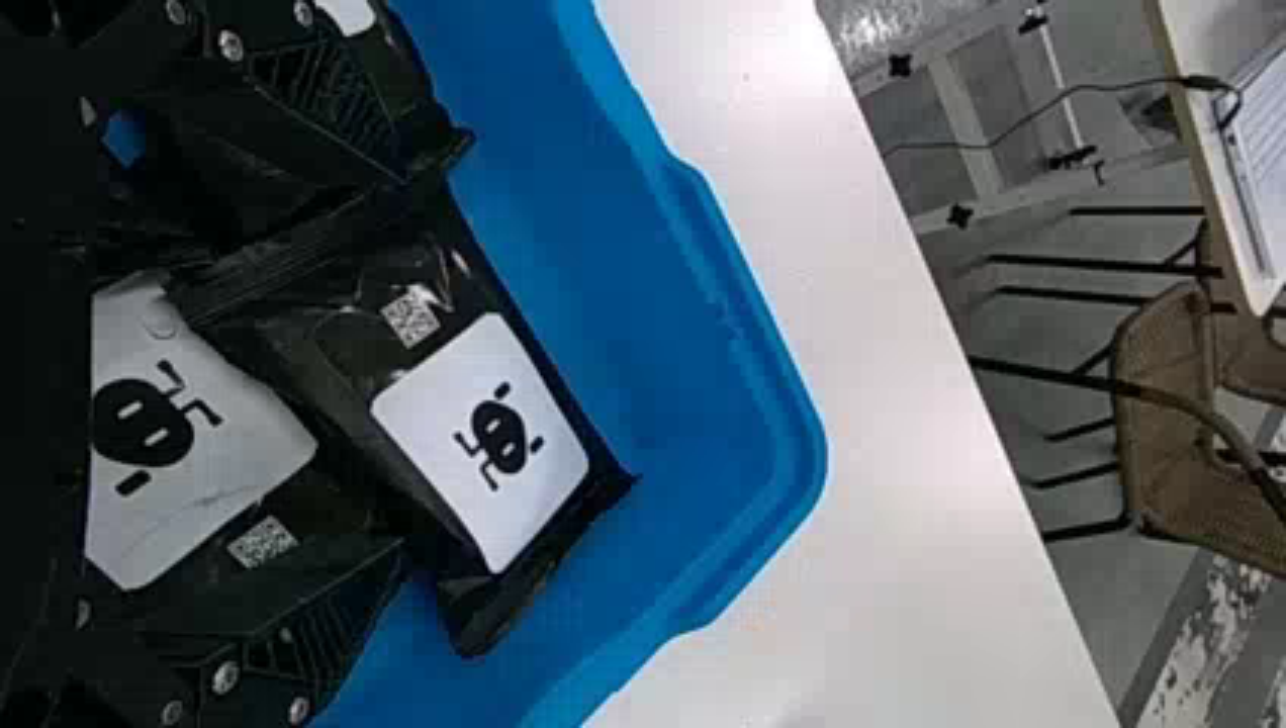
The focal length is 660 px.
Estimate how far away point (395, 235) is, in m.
0.203
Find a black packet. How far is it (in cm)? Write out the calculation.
Pixel: (359, 307)
Opposite edges: (298, 231), (564, 554)
Size in pixels = sqrt((564 - 298)^2 + (554 - 231)^2) = 418 px
True size: about 13.0 cm
Depth = focal length * true size / size in pixels = 660 * 13.0 / 418 = 20.5 cm
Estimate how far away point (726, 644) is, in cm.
29.6
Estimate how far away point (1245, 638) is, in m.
2.466
